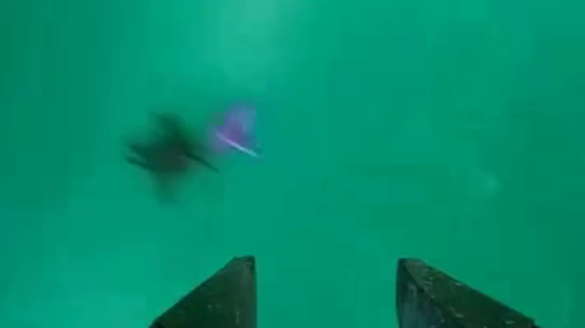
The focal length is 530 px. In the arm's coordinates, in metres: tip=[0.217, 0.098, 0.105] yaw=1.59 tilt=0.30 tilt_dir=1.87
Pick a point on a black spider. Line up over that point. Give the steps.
Black spider: pixel (164, 150)
Going straight down, the gripper lands at: (229, 166)
Error right in the image ≈ -0.025 m
Error up in the image ≈ 0.008 m
Image right, in the arm's axes = (cos(yaw), sin(yaw)) = (cos(1.59), sin(1.59)) = (-0.019, 1.000)
Image up, in the arm's axes = (-sin(yaw), cos(yaw)) = (-1.000, -0.019)
Move = error right × image right + error up × image up = -0.025 × (-0.019, 1.000) + 0.008 × (-1.000, -0.019) = (-0.008, -0.025) m
Goal = tip + move = (0.217, 0.098) + (-0.008, -0.025) = (0.209, 0.073) m
Distance to move = √((-0.008)² + (-0.025)²) = 0.026 m
Lined up already (within 0.02 m)? 0.026 ≥ 0.02, so no
